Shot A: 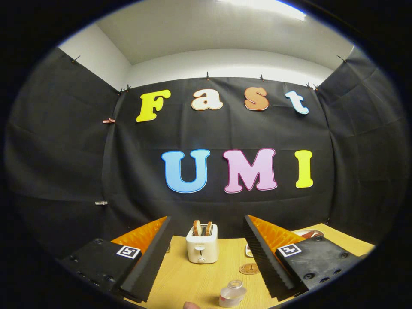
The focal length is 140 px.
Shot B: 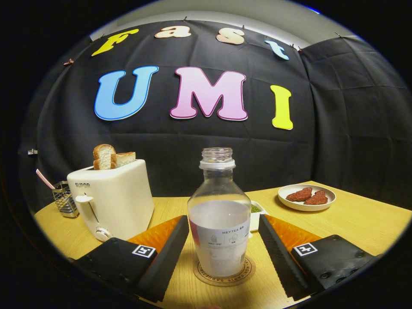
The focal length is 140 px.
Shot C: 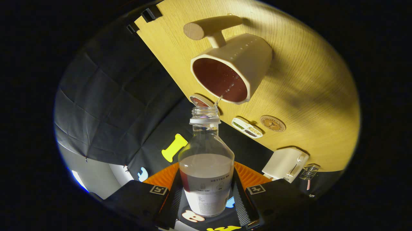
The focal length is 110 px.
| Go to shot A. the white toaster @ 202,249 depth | 39.9 cm |
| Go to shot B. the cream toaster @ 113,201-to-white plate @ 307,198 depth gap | 18.7 cm |
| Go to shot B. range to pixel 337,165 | 63.7 cm |
